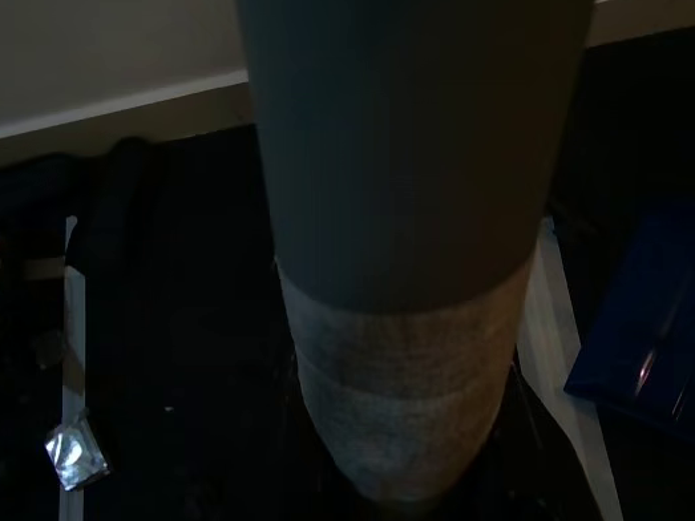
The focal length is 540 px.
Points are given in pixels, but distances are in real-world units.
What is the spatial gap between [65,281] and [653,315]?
2.478ft

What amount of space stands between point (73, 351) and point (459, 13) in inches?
31.68

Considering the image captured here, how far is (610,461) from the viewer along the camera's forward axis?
57.5cm

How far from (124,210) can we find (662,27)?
2.428 ft

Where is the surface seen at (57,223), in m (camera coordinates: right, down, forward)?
(-0.413, -0.051, 0.774)

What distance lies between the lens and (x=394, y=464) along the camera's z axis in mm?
60

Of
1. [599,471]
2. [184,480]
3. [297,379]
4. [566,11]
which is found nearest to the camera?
[566,11]

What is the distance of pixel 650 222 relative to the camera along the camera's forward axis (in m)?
0.626

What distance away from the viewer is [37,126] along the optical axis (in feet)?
2.439

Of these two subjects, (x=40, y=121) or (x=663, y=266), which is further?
(x=40, y=121)

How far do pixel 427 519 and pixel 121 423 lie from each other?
731mm

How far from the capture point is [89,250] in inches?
28.90

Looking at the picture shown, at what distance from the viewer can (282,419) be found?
0.063m

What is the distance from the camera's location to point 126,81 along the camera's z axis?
0.690 meters

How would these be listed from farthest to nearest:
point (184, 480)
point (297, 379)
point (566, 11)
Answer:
point (184, 480) → point (297, 379) → point (566, 11)

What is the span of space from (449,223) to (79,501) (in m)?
0.810

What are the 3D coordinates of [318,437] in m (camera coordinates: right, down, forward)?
(-0.004, 0.021, 0.065)

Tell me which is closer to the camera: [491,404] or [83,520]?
[491,404]

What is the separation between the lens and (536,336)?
0.617 meters

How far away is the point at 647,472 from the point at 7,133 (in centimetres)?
90.8

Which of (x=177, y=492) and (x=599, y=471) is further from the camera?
(x=177, y=492)

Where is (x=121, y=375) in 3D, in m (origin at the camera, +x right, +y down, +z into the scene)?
(-0.302, 0.154, 0.718)

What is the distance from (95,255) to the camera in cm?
73.1
